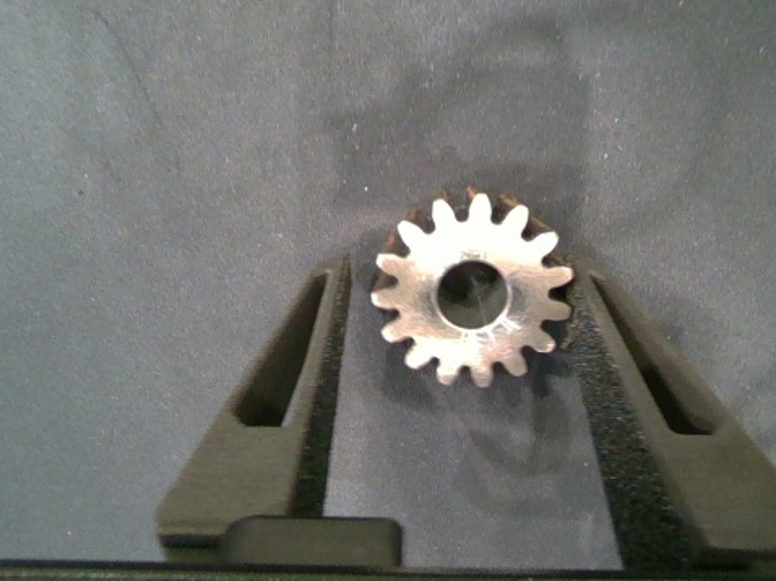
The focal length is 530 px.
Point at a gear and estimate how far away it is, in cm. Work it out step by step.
Location: (468, 296)
Edges: (413, 338), (539, 234)
Apparent size = √((539 − 413)² + (338 − 234)²) = 163 px
Actual size ≈ 3.7 cm
Distance from the camera = focal length × actual size ÷ apparent size = 530 × 3.7 ÷ 163 = 12.0 cm
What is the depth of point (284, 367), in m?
0.09
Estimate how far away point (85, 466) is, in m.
0.16
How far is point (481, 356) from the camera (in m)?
0.12
